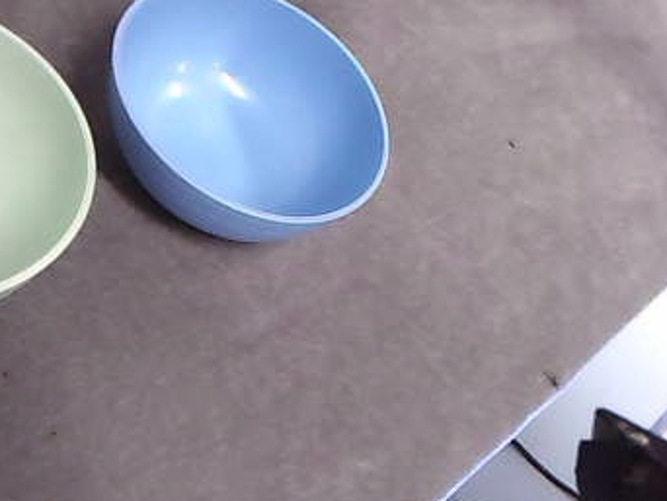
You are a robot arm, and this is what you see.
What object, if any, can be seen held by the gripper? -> nothing
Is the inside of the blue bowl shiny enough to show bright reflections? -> Yes, bright highlights show on its inner surface.
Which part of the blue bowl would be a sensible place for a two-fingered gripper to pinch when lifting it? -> its rim
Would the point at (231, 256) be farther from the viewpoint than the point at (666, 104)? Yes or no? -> no
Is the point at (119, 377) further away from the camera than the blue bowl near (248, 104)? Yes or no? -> no
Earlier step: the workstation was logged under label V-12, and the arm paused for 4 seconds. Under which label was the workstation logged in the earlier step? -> V-12
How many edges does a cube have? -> A cube has twelve edges.
